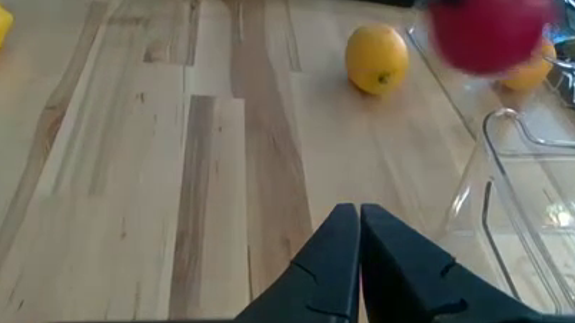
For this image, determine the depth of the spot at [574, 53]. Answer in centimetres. 52.6 centimeters.
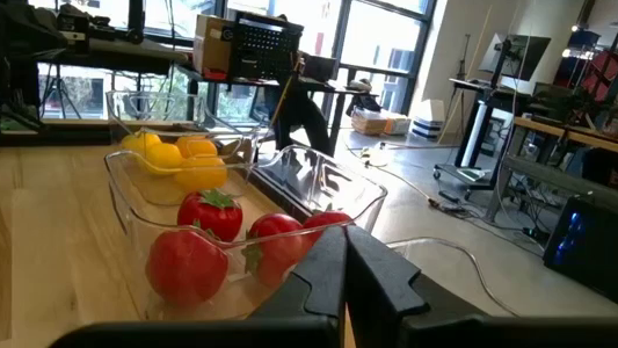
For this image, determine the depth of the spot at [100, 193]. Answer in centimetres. 51.1 centimeters.
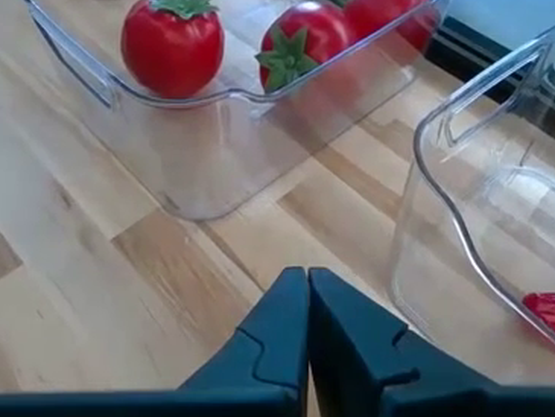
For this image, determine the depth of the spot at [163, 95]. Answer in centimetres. 32.6 centimeters.
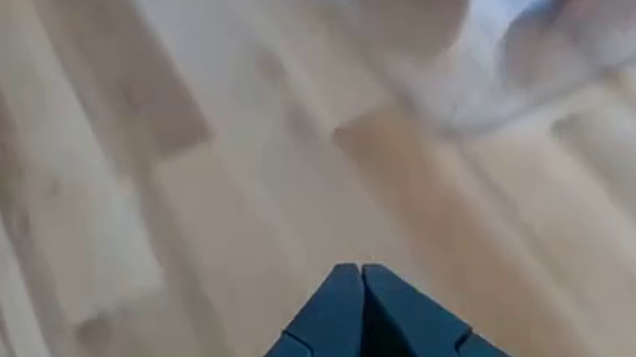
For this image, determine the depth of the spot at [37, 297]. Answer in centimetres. 19.0 centimeters.
